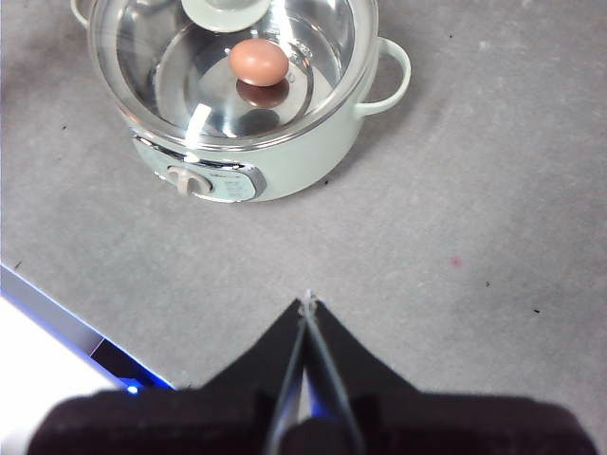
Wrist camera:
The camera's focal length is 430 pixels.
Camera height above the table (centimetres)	43.4
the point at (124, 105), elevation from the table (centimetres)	13.0
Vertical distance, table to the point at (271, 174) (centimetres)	9.0
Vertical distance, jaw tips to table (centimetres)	29.8
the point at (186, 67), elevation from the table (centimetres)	4.5
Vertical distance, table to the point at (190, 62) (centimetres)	4.5
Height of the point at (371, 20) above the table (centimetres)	13.3
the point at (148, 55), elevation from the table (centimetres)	7.6
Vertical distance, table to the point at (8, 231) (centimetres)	0.0
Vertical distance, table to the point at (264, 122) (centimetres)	3.1
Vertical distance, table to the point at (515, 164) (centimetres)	0.0
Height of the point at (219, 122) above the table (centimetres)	3.4
